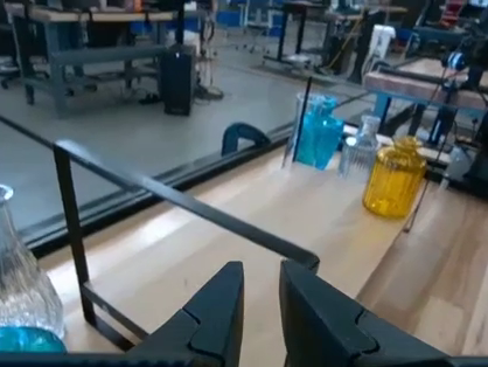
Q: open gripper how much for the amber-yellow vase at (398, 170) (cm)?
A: I'd say 6 centimeters.
